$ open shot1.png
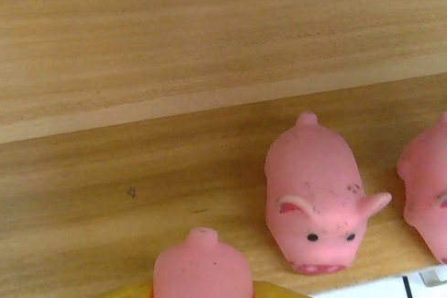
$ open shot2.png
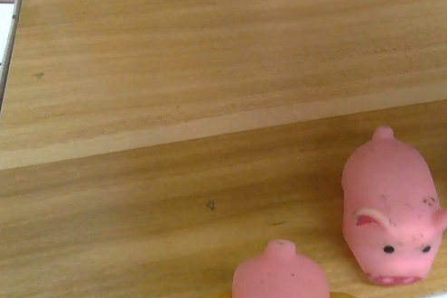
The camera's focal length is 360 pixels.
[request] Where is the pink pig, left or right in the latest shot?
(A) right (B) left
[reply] A
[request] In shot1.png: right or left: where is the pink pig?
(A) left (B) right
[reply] B
